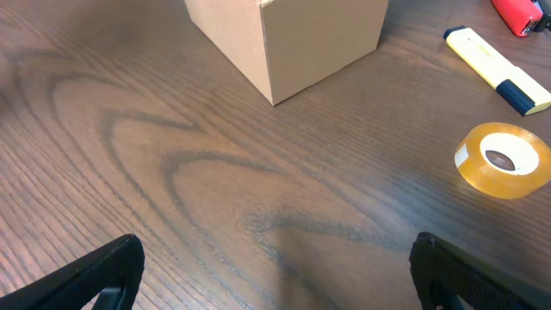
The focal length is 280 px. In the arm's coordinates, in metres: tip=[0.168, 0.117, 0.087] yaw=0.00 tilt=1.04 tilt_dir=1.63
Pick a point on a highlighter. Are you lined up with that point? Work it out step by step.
Highlighter: pixel (521, 90)
Going straight down, the gripper lands at: (288, 297)
Error right in the image ≈ 0.199 m
Error up in the image ≈ 0.152 m
Image right, in the arm's axes = (cos(yaw), sin(yaw)) = (cos(0.00), sin(0.00)) = (1.000, 0.000)
Image up, in the arm's axes = (-sin(yaw), cos(yaw)) = (0.000, 1.000)
Move = error right × image right + error up × image up = 0.199 × (1.000, 0.000) + 0.152 × (0.000, 1.000) = (0.199, 0.152) m
Target = tip + move = (0.168, 0.117) + (0.199, 0.152) = (0.367, 0.269) m
Distance to move = √(0.199² + 0.152²) = 0.250 m
Lined up (within 0.02 m)? 0.250 ≥ 0.02, so no
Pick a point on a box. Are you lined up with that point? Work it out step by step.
Box: pixel (289, 40)
Going straight down, the gripper lands at: (288, 297)
Error right in the image ≈ 0.008 m
Error up in the image ≈ 0.172 m
Image right, in the arm's axes = (cos(yaw), sin(yaw)) = (cos(0.00), sin(0.00)) = (1.000, 0.000)
Image up, in the arm's axes = (-sin(yaw), cos(yaw)) = (0.000, 1.000)
Move = error right × image right + error up × image up = 0.008 × (1.000, 0.000) + 0.172 × (0.000, 1.000) = (0.008, 0.172) m
Target = tip + move = (0.168, 0.117) + (0.008, 0.172) = (0.176, 0.289) m
Distance to move = √(0.008² + 0.172²) = 0.172 m
Lined up (within 0.02 m)? 0.172 ≥ 0.02, so no
